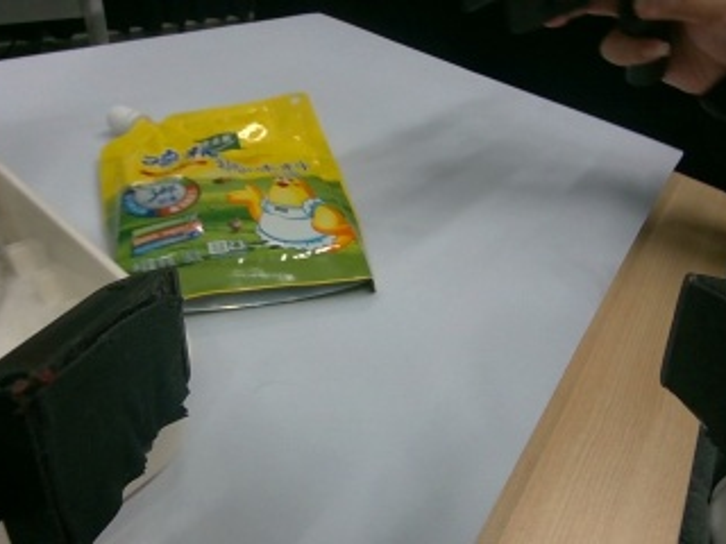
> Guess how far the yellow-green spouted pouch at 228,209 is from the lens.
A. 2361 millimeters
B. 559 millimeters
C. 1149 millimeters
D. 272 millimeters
D.
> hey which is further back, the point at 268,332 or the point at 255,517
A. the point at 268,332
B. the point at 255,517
A.
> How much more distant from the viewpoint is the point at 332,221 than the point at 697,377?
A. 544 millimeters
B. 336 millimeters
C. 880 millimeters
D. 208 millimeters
D.
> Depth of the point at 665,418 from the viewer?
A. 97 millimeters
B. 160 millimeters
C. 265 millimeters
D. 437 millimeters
C.
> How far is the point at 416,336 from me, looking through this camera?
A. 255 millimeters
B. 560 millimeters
A.
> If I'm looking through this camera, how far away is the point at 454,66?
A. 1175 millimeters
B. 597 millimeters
B.
